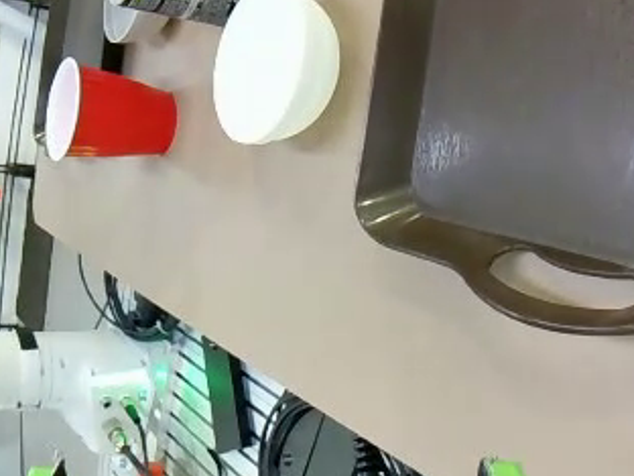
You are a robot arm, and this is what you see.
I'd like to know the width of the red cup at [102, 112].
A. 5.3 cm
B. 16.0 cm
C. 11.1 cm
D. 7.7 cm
D
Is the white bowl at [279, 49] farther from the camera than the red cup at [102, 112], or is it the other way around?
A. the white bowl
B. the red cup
B
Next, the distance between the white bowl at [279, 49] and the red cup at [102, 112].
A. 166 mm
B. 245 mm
B
